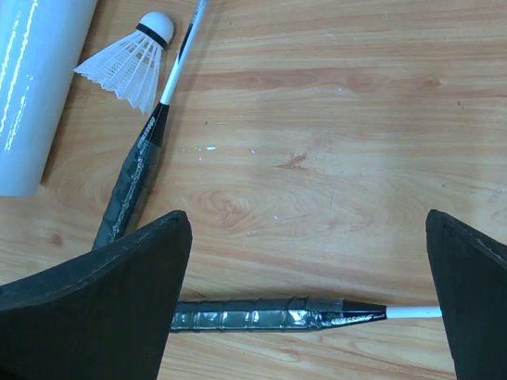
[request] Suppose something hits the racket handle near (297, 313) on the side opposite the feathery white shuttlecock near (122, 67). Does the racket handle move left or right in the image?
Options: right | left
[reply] left
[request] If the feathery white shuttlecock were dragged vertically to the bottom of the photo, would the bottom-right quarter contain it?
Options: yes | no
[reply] no
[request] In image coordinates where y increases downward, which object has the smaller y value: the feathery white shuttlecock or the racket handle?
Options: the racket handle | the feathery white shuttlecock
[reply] the feathery white shuttlecock
